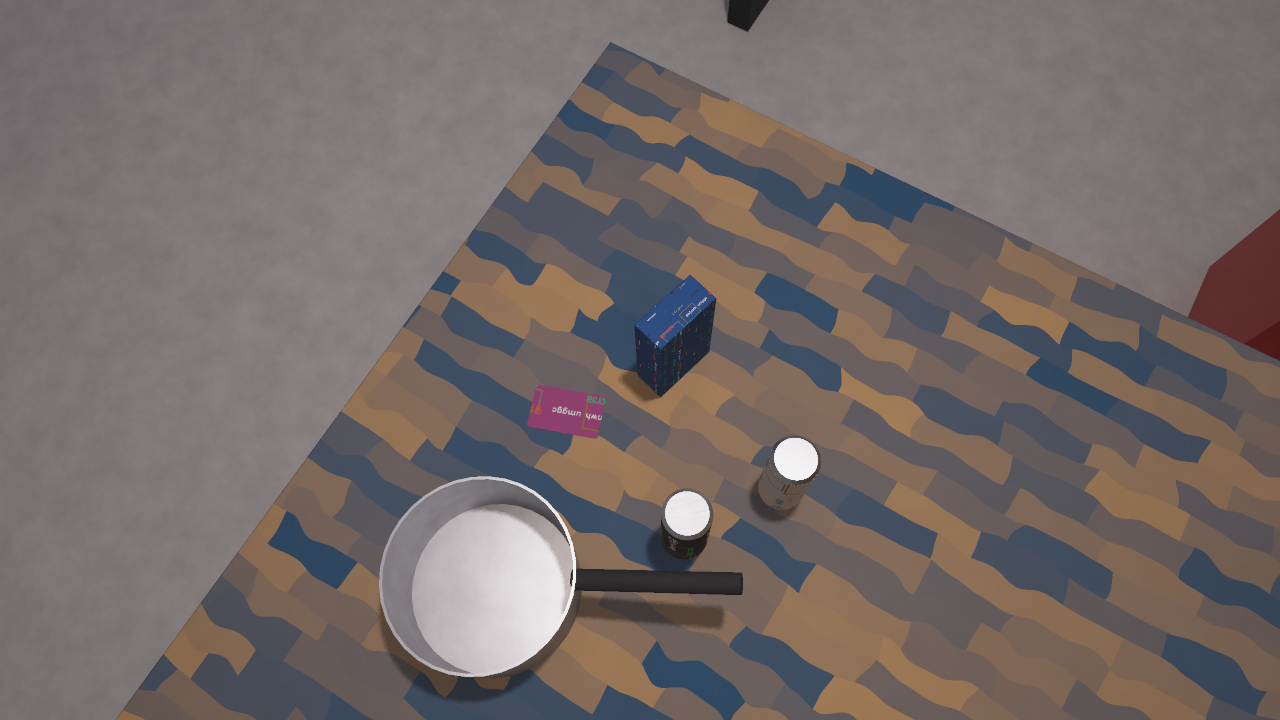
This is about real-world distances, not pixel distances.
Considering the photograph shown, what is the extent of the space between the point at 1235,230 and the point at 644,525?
1.663 meters

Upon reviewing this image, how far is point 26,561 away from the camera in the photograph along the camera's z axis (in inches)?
72.80

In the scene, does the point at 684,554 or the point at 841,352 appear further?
the point at 841,352

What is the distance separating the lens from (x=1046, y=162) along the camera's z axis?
2.114 meters

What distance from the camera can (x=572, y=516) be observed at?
3.593ft

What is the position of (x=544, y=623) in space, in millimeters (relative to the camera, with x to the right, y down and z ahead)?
(-106, 291, 1050)

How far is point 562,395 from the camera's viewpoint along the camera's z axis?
1.146 m

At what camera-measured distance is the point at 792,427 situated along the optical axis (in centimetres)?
112.7

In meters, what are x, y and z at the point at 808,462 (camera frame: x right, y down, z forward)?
(0.173, 0.105, 0.975)

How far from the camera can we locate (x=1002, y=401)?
3.717 feet

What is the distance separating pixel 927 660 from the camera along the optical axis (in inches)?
40.62

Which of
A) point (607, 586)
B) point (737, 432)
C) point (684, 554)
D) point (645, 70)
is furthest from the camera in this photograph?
point (645, 70)

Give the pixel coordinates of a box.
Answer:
(674, 335)

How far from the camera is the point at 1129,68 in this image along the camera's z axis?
2.197m

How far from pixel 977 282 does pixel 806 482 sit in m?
0.400

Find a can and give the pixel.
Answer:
[789,472]

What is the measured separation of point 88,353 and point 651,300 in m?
1.430

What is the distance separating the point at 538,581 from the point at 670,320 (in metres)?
0.331

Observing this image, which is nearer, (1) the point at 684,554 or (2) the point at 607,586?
(2) the point at 607,586
